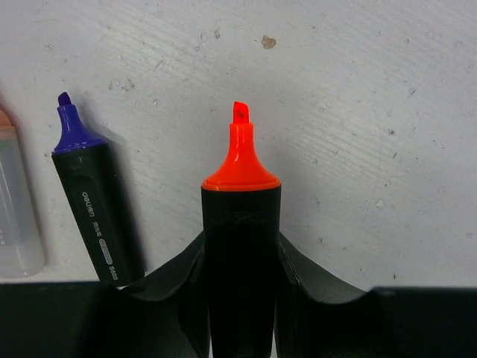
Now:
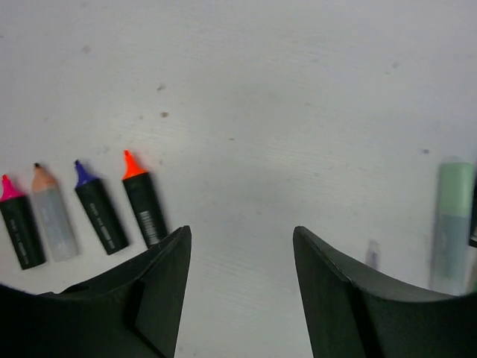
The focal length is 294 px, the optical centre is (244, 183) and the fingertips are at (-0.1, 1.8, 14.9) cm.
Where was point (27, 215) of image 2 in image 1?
out of view
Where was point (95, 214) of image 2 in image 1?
[90, 213]
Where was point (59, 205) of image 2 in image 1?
[20, 173]
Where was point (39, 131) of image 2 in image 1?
out of view
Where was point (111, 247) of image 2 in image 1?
[113, 277]
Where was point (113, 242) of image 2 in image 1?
[116, 270]
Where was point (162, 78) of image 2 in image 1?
out of view
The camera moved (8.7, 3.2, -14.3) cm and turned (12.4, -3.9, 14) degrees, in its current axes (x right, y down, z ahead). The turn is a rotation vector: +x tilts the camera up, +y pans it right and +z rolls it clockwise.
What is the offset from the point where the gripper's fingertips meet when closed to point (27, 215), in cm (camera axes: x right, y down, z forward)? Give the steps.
In image 1: out of view, so can't triangulate
Depth by eye ≈ 29.4 cm
Right of the camera ≈ -22.0 cm
Down from the camera ≈ 3.2 cm
From the fingertips = (right, down, depth) - fingertips = (-22.0, 3.2, 29.4) - (-0.1, 1.8, 14.9) = (-21.9, 1.4, 14.5) cm
If I closed now, would that point be between the fingertips? no
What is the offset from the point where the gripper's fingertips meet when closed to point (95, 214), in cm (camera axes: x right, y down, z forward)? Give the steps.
In image 1: (90, 213)
Lens distortion: small
Without the rotation = (90, 213) rotated by (-12.4, 3.9, -14) degrees = (126, 313)
Parallax in y = 313 - 214 = 99 px
Pixels from centre = 313 - 183 = 130 px
Depth = (focal length · move down - pixels from centre · move ahead) / parallax = (294 · 3.2 - 130 · (-14.3)) / 99 = (940.8 - (-1859)) / 99 = 2799.8 / 99 = 28.3 cm
Right of the camera = (x - centre x) · depth / focal length = (95 - 244) · 28.3 / 294 = -14.3 cm
Down from the camera = (y - centre y) · depth / focal length = (214 - 183) · 28.3 / 294 = 3.0 cm
From the fingertips = (right, down, depth) - fingertips = (-14.3, 3.0, 28.3) - (-0.1, 1.8, 14.9) = (-14.2, 1.2, 13.4) cm
If I closed now, would that point be between the fingertips? no
